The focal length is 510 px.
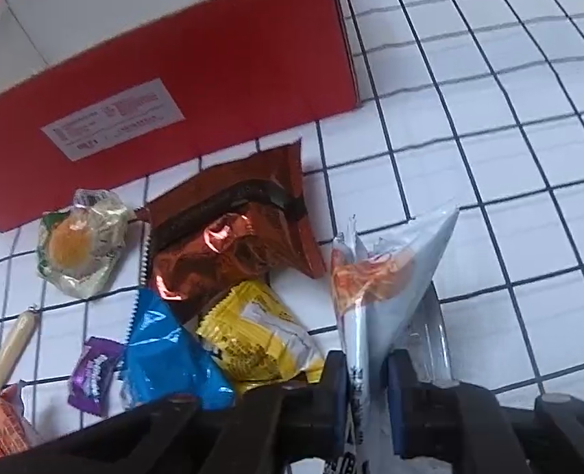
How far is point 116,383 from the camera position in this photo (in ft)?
0.819

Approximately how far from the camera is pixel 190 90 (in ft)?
0.868

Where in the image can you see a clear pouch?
(380, 297)

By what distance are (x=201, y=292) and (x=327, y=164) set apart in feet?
0.345

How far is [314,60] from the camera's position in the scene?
0.859 ft

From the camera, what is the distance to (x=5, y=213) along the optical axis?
1.057ft

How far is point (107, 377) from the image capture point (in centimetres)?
24.9

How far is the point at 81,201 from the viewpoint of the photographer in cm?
27.7

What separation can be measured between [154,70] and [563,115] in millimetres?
226

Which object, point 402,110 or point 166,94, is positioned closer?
point 166,94

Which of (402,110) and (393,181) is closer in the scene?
(393,181)

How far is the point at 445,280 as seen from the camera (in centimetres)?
22.8

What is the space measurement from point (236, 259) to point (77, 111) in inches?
5.09

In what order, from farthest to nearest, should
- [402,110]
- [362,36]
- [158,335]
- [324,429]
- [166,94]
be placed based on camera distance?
[362,36], [402,110], [166,94], [158,335], [324,429]

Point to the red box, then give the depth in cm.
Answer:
(140, 98), 26.2 cm

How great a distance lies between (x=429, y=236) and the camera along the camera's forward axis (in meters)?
0.135

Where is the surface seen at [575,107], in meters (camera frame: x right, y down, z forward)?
(0.163, -0.077, 0.258)

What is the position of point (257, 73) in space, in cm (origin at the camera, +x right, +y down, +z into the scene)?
(-2.0, -8.7, 26.3)

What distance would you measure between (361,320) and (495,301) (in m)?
0.117
